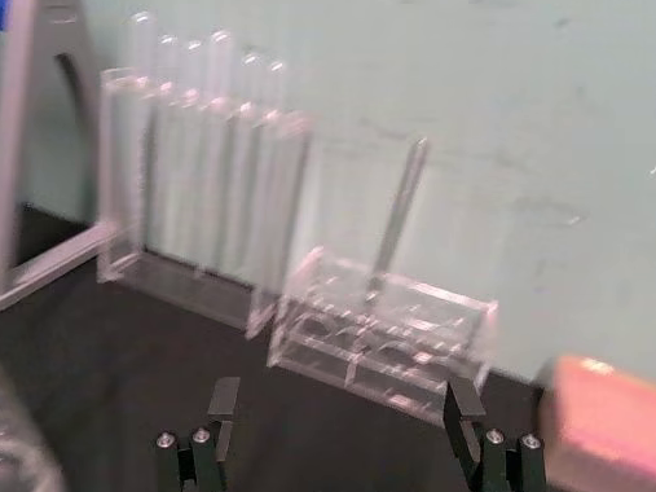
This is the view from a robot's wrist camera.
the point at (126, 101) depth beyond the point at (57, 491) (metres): 0.128
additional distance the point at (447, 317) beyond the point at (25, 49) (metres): 0.095
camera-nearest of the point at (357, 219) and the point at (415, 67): point at (415, 67)
